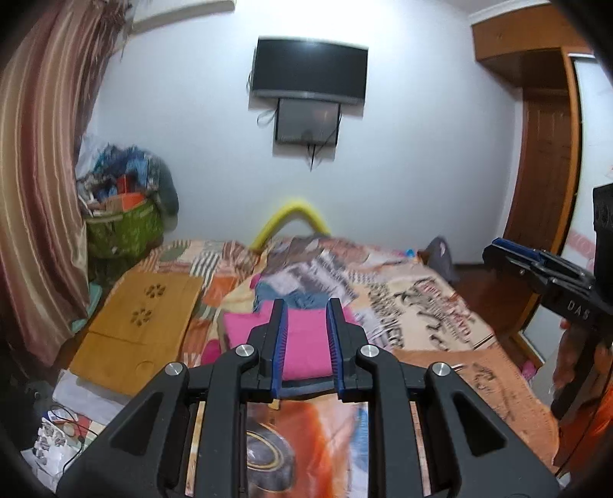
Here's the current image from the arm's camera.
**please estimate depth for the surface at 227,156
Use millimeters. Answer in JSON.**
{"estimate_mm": 1432}

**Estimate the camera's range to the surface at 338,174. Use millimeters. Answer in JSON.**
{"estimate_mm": 1555}

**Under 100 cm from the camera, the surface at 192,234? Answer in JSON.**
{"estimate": false}

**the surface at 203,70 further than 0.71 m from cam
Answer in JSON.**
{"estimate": true}

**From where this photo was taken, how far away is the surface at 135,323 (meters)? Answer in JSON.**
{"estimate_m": 0.53}

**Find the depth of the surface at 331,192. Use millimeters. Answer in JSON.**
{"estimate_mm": 1607}

